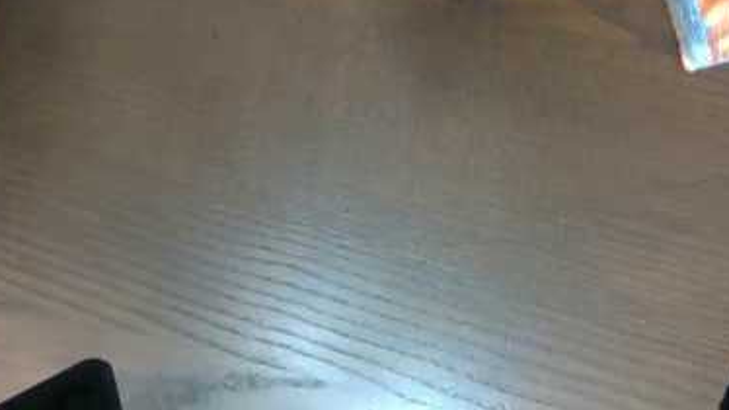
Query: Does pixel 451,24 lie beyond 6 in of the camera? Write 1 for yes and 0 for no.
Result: 1
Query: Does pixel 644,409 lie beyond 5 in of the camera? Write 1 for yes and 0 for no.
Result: 1
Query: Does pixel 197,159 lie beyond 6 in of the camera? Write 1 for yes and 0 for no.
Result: 1
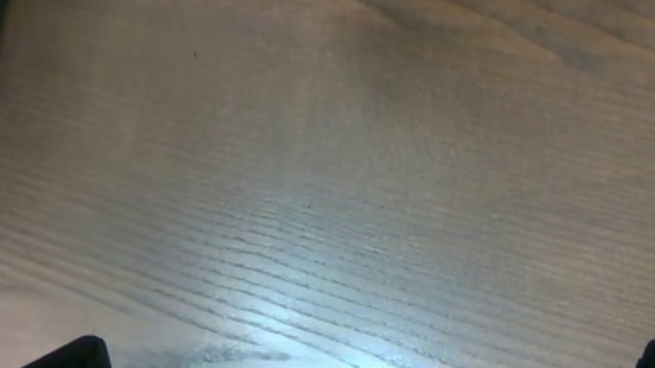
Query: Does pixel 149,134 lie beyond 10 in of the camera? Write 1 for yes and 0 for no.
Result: 1
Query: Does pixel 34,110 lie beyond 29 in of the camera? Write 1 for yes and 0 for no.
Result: 0
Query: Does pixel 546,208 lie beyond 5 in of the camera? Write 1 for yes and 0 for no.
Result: 1
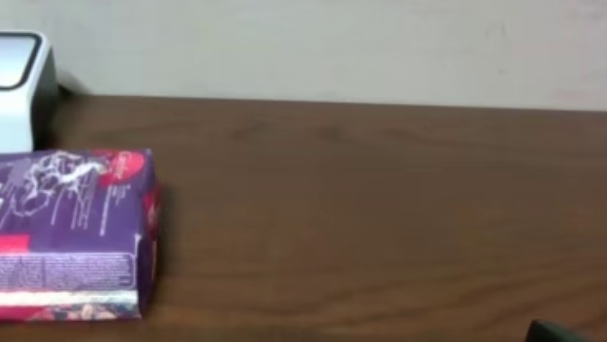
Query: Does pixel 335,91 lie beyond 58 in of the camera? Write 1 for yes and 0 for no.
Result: 0
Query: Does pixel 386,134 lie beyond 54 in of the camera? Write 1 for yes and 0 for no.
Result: 0
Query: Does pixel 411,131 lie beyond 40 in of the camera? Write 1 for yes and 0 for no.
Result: 0
